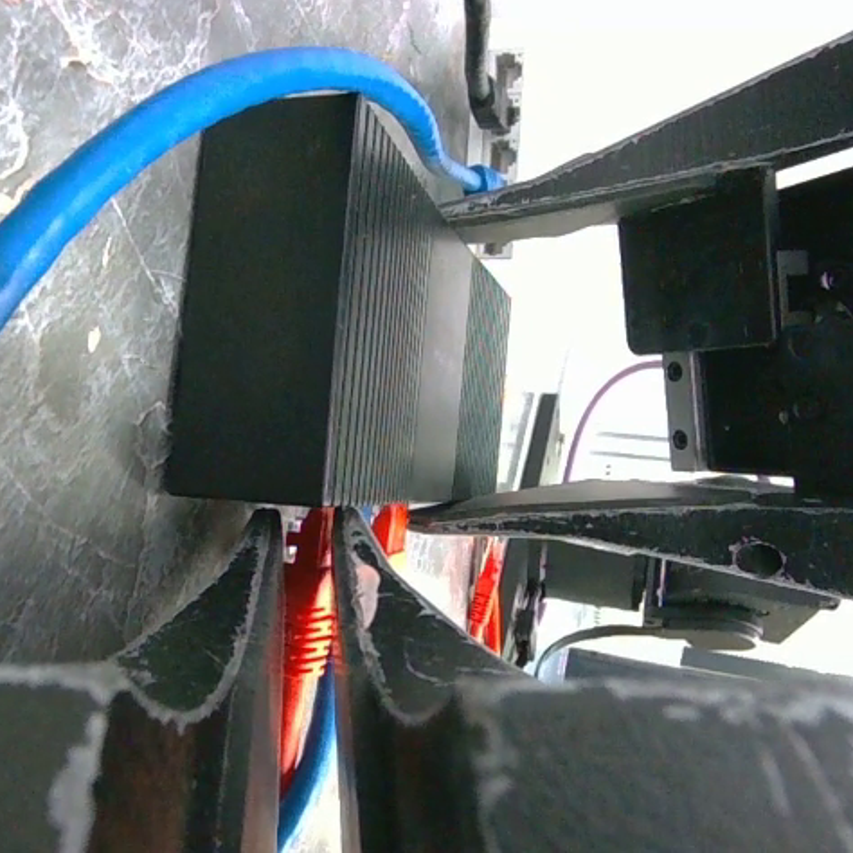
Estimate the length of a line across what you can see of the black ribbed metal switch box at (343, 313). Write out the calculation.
Real size ≈ 6.5 cm
Edges: (328, 502), (361, 100)
Size in the image = √((361 − 328)² + (502 − 100)²) = 403 px
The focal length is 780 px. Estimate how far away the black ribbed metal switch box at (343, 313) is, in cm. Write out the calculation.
Depth = focal length × real size ÷ size in the image = 780 × 6.5 ÷ 403 = 12.6 cm
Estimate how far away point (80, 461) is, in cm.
11.1
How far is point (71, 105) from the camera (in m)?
0.103
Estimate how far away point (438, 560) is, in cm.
30.0
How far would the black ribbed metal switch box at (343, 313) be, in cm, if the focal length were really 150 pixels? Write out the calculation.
Depth = focal length × real size ÷ size in the image = 150 × 6.5 ÷ 403 = 2.4 cm
